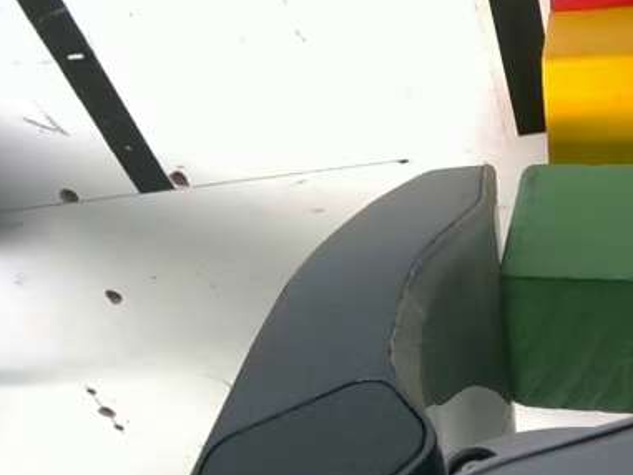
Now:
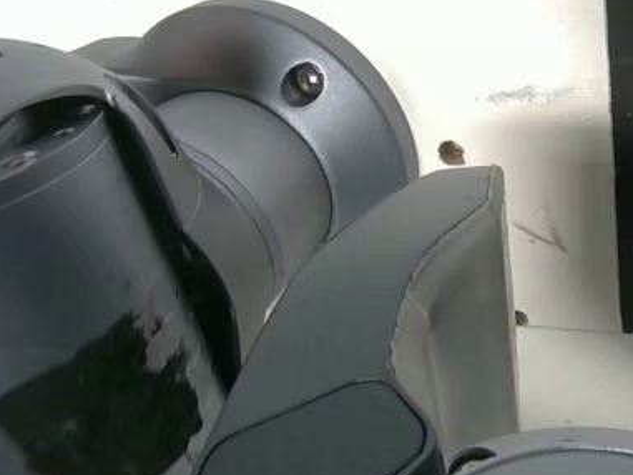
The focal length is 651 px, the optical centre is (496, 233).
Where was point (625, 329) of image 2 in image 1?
[140, 190]
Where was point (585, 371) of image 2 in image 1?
[137, 231]
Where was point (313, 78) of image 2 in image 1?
out of view
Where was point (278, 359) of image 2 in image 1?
on the gripper
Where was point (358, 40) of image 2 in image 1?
out of view
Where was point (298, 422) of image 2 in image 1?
on the gripper
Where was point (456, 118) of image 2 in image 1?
out of view
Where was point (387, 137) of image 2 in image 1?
out of view
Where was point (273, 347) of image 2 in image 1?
on the gripper
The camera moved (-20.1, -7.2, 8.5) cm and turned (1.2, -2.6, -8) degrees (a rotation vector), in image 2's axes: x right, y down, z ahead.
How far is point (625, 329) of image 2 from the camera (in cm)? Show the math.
In image 1: (140, 190)
Lens distortion: small
Without the rotation = (140, 190) rotated by (-1.2, 2.6, 8) degrees = (186, 159)
Disparity in x = 186 − 625 = -439 px
Pixels from centre = 186 − 496 = -310 px
Depth = (focal length × move right − pixels from centre × move ahead) ÷ disparity = (651 × (-20.1) − (-310) × 8.5) ÷ (-439) = (-13085.1 − (-2635)) ÷ (-439) = -10450.1 ÷ (-439) = 23.8 cm
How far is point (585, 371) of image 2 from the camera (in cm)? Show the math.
In image 1: (137, 231)
Lens distortion: small
Without the rotation = (137, 231) rotated by (-1.2, 2.6, 8) degrees = (177, 198)
Disparity in x = 177 − 585 = -408 px
Pixels from centre = 177 − 496 = -319 px
Depth = (focal length × move right − pixels from centre × move ahead) ÷ disparity = (651 × (-20.1) − (-319) × 8.5) ÷ (-408) = (-13085.1 − (-2711.5)) ÷ (-408) = -10373.6 ÷ (-408) = 25.4 cm
